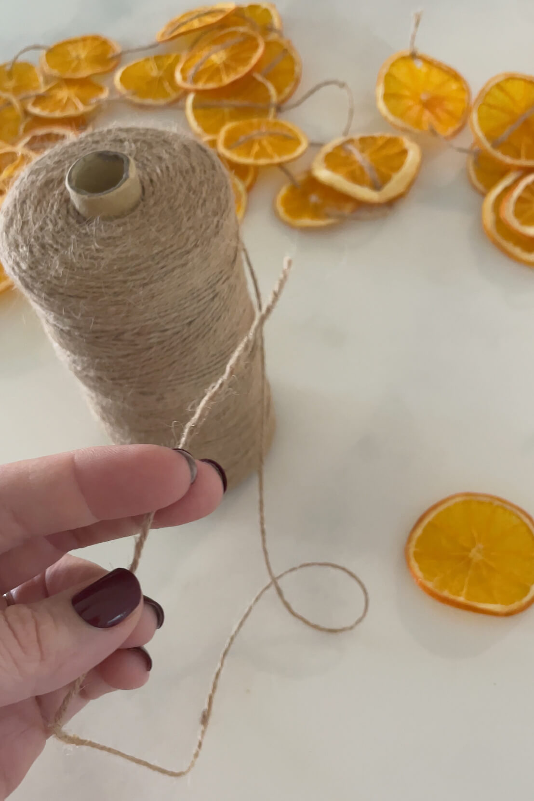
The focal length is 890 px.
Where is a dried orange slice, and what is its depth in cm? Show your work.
Location: (369, 166)
Endpoints: (312, 166), (419, 166)
Size in the image = 419 − 312 = 107 px
True size ≈ 6.3 cm
Distance = focal length × true size ÷ size in the image = 890 × 6.3 ÷ 107 = 52.4 cm
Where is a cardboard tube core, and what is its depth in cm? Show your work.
Location: (104, 184)
Endpoints: (65, 179), (140, 190)
Size in the image = √((140 − 65)² + (190 − 179)²) = 76 px
True size ≈ 2.7 cm
Distance = focal length × true size ÷ size in the image = 890 × 2.7 ÷ 76 = 31.6 cm
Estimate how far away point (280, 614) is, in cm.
41.7
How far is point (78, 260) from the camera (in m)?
0.313
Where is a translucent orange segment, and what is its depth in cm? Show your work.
Location: (422, 94)
Endpoints: (379, 73), (467, 115)
Size in the image = √((467 − 379)² + (115 − 73)²) = 98 px
True size ≈ 6.1 cm
Distance = focal length × true size ÷ size in the image = 890 × 6.1 ÷ 98 = 55.4 cm
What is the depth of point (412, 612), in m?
0.411
